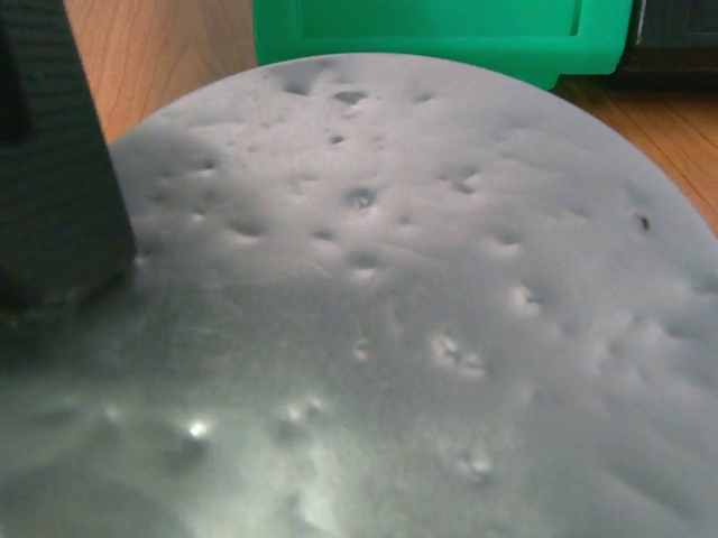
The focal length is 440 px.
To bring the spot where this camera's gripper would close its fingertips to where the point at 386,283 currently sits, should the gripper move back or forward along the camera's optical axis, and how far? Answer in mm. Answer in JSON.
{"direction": "back", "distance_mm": 43}

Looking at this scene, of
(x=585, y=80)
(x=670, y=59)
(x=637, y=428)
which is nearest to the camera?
(x=637, y=428)

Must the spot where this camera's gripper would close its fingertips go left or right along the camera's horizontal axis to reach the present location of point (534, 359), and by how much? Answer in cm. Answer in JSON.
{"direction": "right", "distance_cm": 1.7}

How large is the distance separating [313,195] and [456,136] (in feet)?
0.073

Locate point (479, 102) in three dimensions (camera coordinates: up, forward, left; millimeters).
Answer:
(25, 65, -18)

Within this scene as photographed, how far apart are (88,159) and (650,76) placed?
0.169 m

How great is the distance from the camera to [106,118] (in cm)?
18.3

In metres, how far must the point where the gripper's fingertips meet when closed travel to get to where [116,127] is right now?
0.160

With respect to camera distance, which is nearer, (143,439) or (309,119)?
(143,439)

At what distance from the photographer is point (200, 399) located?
46mm

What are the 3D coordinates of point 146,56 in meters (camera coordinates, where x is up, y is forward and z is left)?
(0.102, 0.210, 0.103)

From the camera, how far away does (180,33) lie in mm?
222

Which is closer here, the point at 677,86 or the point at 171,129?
the point at 171,129

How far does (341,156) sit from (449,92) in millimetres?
20

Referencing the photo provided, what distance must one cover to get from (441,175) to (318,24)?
0.365 ft

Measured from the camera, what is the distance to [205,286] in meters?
0.053

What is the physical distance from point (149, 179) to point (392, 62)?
4.1 centimetres

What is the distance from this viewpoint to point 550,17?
0.451ft

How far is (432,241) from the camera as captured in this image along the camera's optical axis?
0.180ft

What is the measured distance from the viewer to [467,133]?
0.205 ft

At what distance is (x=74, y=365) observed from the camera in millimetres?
48

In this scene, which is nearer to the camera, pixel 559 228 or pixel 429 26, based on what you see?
pixel 559 228

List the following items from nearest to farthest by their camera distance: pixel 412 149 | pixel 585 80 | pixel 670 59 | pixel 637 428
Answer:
pixel 637 428 < pixel 412 149 < pixel 670 59 < pixel 585 80

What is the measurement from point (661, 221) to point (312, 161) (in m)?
0.046

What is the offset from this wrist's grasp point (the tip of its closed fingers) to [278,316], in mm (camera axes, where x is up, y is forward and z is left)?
(28, -45, 10)

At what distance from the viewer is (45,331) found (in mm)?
50

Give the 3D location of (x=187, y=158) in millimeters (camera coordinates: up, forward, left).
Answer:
(16, 63, 25)
